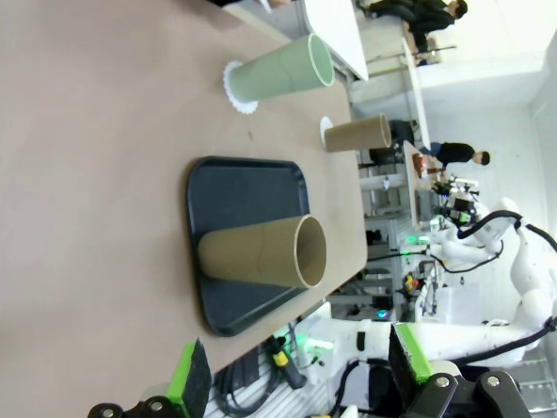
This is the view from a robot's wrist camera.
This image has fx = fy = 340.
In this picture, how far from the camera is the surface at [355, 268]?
approx. 3.2 ft
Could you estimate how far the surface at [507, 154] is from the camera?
approx. 12.6 ft
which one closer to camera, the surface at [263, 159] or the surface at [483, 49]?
the surface at [263, 159]
